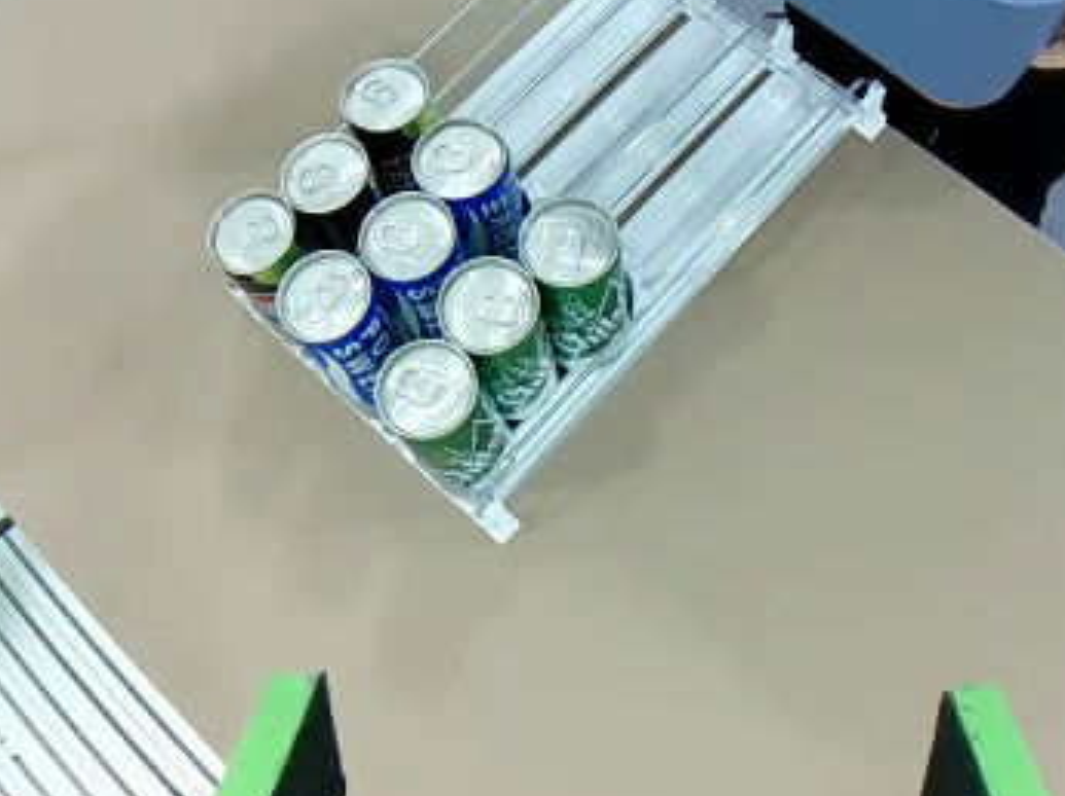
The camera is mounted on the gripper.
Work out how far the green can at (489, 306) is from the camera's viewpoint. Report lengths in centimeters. 55.2 cm
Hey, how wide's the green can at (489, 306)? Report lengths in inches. 1.6 in
